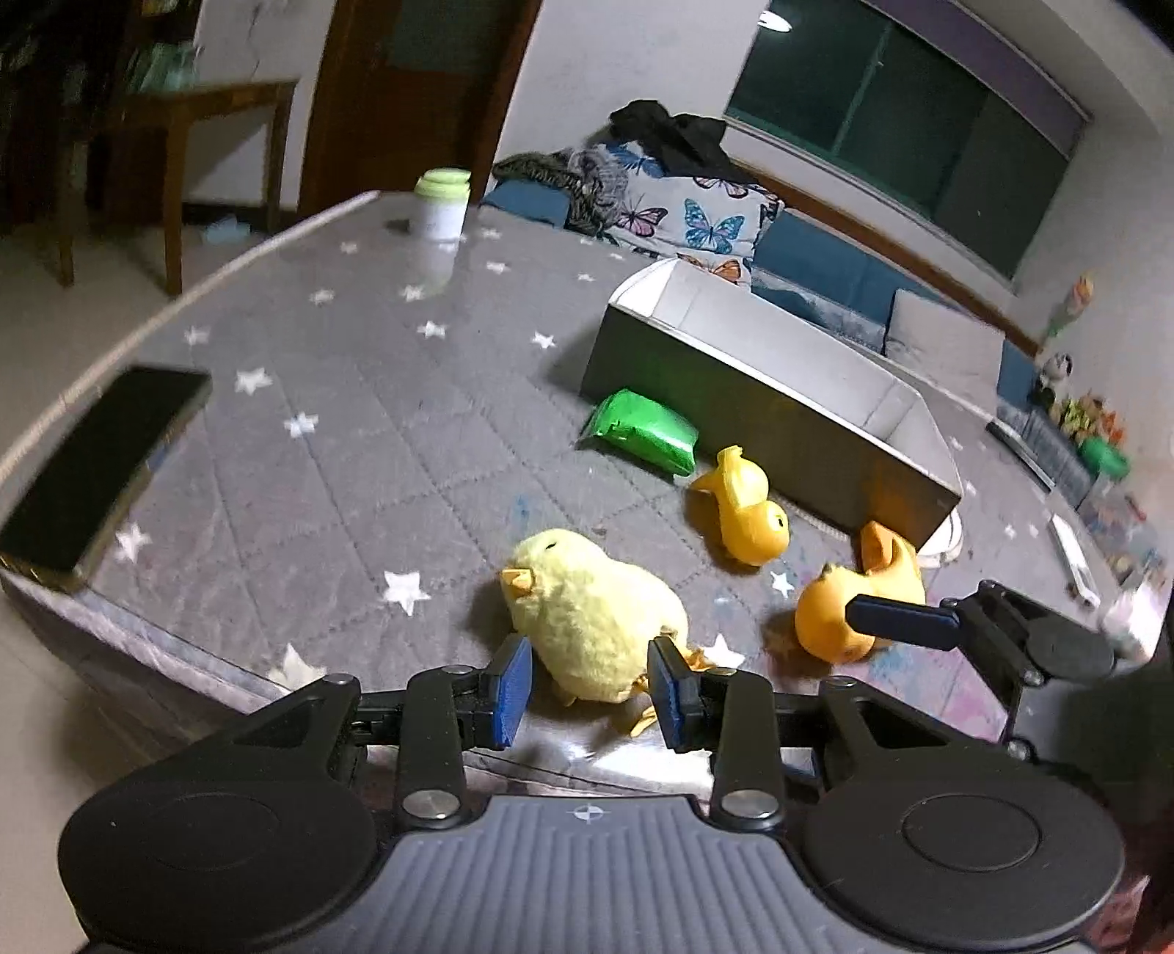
Q1. Suppose a depth-based mist overlay is applied to the picture. Which of the green lid seen at (438, 183) or the green packet seen at (629, 422) would be hidden more by the mist?
(A) the green packet (B) the green lid
A1. B

Q2. Horizontally speaking, is the green lid seen at (438, 183) between the green packet seen at (629, 422) and the right edge of the image?
(A) yes (B) no
A2. B

Q3. Sweeping across the image from its right edge, which of the green packet seen at (629, 422) or the green lid seen at (438, 183) would the gripper draw level with first?
(A) the green lid (B) the green packet
A3. B

